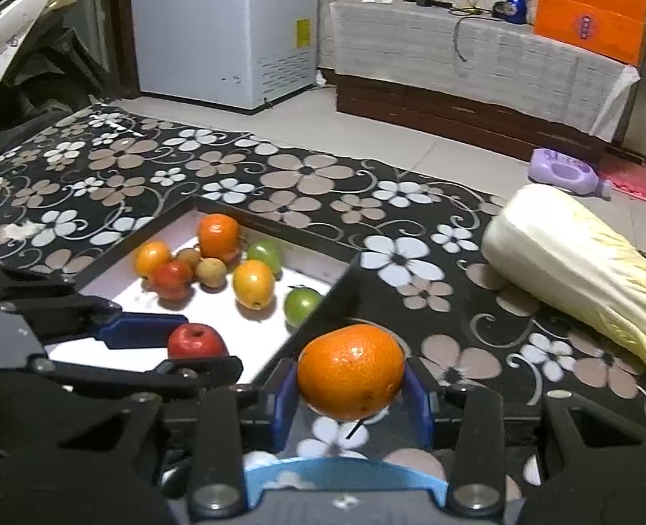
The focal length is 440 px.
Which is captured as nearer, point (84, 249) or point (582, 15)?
point (84, 249)

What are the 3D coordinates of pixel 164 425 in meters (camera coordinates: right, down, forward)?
(-0.033, 0.034, 0.083)

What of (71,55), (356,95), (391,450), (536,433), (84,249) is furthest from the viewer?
(356,95)

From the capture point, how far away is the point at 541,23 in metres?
1.308

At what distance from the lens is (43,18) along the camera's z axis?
956mm

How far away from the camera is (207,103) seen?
2.084 m

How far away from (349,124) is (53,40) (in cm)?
124.4

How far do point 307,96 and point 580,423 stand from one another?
2.271 meters

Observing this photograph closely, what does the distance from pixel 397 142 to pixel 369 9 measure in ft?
1.873

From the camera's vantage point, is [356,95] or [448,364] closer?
[448,364]

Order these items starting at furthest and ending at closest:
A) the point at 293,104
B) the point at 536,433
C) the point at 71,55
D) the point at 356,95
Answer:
the point at 293,104 > the point at 356,95 > the point at 71,55 > the point at 536,433

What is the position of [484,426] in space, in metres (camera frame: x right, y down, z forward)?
(0.030, 0.031, 0.075)

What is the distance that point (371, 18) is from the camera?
1.599m

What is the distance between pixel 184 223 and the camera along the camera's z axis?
0.394 metres

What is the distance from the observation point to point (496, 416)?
0.255 feet

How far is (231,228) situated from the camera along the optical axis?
1.181ft

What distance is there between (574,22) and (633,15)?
23.3 cm

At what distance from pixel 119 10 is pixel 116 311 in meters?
2.401

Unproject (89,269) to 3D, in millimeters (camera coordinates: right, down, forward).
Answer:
(-185, 6, 315)

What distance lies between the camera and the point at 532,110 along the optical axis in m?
1.477

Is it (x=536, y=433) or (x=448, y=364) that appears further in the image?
(x=448, y=364)

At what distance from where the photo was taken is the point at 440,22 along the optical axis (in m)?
1.463

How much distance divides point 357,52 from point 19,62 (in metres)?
1.325
